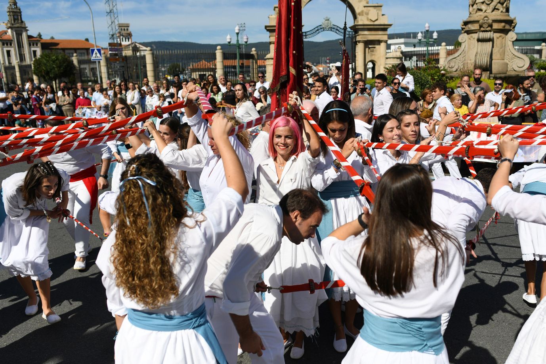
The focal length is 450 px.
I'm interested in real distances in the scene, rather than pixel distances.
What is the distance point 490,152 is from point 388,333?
1297mm

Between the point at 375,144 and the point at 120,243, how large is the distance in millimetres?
2074

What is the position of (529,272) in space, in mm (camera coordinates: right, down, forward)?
(2546, 895, 4477)

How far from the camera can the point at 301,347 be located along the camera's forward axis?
12.7 ft

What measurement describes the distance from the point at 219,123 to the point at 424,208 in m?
1.17

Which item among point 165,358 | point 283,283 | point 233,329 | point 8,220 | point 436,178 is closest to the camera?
point 165,358

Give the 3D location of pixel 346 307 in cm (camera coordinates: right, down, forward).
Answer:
(66, 114, 411)

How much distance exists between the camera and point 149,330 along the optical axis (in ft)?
7.40

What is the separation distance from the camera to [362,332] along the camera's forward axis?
2316 millimetres

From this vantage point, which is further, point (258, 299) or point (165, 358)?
point (258, 299)

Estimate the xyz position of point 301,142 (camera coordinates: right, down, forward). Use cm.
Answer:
(26, -36, 417)

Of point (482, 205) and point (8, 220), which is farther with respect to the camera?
point (8, 220)

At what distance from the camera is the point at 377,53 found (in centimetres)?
2633

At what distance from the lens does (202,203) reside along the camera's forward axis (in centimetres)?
526

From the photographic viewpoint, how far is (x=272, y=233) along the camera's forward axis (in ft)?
8.57

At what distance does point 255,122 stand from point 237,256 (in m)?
1.01

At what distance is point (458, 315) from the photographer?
172 inches

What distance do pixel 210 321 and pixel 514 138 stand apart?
2097 millimetres

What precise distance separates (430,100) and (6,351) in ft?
27.4

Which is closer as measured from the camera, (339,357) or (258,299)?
(258,299)

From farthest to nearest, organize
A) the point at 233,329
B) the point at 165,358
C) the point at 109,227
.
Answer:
the point at 109,227, the point at 233,329, the point at 165,358

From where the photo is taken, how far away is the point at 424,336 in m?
2.15

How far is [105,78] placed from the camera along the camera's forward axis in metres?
35.4
